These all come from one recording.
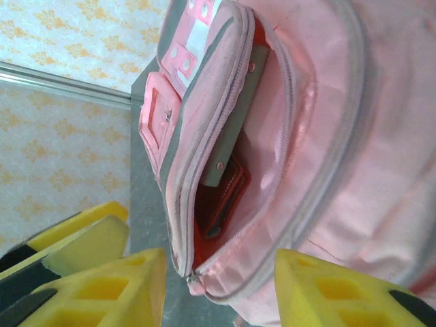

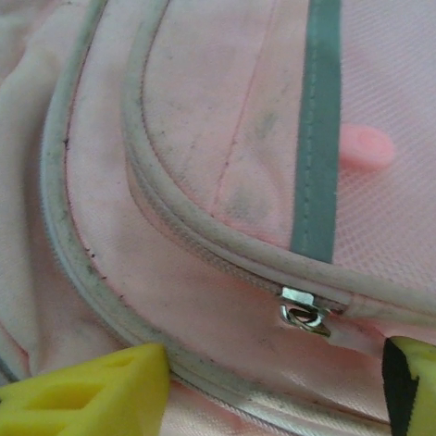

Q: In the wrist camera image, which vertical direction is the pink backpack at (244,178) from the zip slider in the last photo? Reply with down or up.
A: up
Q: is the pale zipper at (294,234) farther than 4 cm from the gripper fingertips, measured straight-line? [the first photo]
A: yes
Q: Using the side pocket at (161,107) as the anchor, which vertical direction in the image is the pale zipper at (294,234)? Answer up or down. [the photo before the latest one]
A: down
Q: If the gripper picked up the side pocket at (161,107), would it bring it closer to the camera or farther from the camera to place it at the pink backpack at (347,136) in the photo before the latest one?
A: closer
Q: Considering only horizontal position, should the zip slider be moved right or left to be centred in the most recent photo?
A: left
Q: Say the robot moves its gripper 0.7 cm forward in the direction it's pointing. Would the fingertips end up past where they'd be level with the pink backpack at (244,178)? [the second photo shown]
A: no
